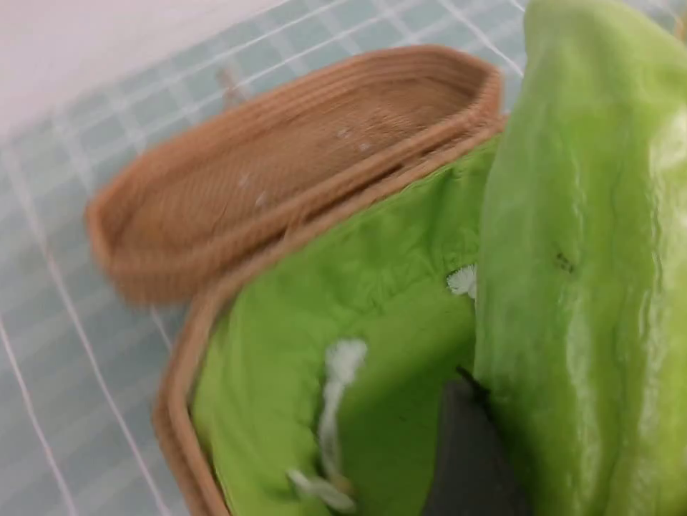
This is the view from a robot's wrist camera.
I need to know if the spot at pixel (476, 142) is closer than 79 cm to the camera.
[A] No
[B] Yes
B
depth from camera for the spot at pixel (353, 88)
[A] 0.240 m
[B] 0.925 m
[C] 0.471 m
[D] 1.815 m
C
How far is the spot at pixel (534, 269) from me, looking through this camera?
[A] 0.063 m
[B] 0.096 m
B
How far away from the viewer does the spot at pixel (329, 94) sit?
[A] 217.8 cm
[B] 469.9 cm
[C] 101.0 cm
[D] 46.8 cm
D
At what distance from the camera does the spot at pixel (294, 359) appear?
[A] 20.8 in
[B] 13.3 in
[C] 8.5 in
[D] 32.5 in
B
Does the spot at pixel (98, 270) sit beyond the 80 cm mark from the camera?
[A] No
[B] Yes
A
